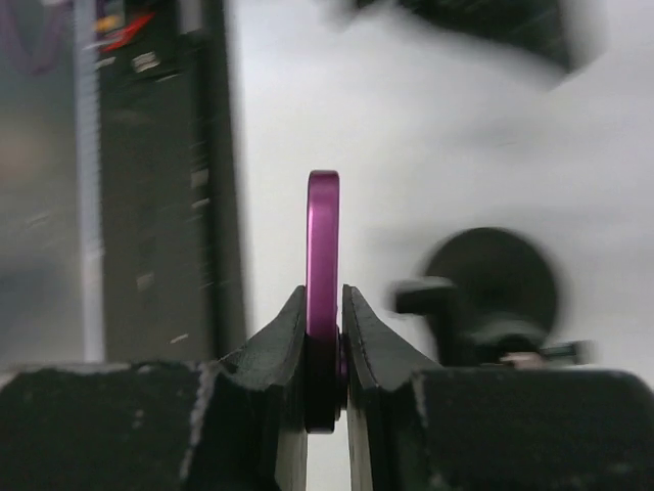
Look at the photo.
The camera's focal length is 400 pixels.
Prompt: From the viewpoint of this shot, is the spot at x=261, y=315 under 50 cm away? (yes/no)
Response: Yes

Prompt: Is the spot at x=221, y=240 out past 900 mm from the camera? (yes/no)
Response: No

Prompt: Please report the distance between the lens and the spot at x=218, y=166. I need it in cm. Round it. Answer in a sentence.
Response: Along the camera's viewing axis, the spot at x=218, y=166 is 39 cm out.

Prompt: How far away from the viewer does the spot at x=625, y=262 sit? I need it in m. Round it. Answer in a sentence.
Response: Seen from the camera, the spot at x=625, y=262 lies at a depth of 0.32 m.

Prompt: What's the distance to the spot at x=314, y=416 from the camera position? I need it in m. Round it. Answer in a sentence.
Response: The range from the camera to the spot at x=314, y=416 is 0.10 m.

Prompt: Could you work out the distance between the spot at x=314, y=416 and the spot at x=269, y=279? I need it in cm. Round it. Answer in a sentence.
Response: The spot at x=269, y=279 lies at a distance from the spot at x=314, y=416 of about 27 cm.

